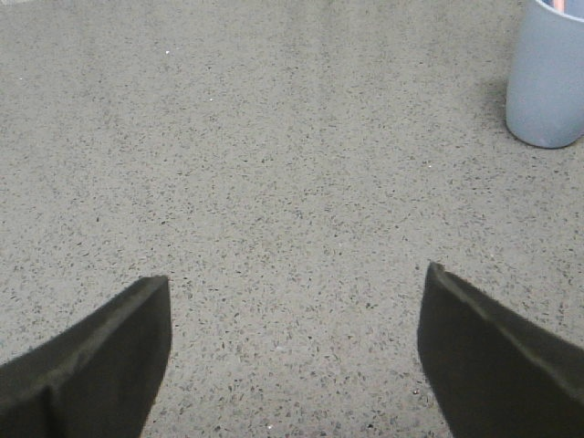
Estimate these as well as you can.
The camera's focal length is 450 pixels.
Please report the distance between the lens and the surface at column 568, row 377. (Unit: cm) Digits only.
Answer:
6.6
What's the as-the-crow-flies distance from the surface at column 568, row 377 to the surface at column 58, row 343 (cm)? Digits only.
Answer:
8.1
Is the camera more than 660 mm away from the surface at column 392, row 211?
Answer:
no
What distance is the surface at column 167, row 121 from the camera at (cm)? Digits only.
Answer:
39.3
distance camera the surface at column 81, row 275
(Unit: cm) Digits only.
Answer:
29.2
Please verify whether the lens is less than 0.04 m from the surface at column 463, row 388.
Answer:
no
